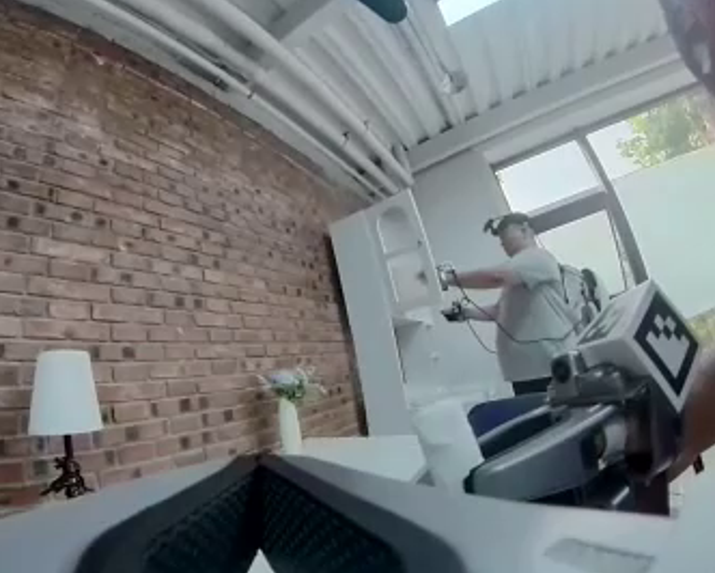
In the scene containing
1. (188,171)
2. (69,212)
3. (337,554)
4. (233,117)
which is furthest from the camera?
(233,117)

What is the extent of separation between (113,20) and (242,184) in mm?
970

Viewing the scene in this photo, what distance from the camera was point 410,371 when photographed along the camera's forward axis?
8.023 ft

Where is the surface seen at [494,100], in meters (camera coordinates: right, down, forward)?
(1.301, -1.631, 2.819)

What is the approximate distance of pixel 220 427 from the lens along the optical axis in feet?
3.259

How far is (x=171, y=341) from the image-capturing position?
917mm

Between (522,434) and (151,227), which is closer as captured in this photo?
(522,434)

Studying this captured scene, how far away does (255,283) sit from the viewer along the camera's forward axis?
1.391 meters

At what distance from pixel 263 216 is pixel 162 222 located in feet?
2.121

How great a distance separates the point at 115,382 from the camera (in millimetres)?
703

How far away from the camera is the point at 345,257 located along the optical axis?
2.035 metres

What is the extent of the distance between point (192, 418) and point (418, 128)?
3.000 meters

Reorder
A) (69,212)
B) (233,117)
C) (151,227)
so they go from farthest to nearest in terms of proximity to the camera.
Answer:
1. (233,117)
2. (151,227)
3. (69,212)

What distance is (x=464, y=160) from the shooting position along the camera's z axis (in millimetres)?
3080

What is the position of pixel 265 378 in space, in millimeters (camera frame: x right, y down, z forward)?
(-362, 380, 1273)

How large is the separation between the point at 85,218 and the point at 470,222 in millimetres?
2912

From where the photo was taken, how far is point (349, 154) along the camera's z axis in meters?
2.396

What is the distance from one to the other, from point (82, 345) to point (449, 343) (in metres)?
2.590

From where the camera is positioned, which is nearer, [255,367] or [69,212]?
[69,212]

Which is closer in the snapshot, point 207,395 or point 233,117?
point 207,395

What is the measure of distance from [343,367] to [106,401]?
4.455 ft

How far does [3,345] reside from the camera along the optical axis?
1.495 ft

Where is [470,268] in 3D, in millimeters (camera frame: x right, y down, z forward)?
(979, -158, 2939)
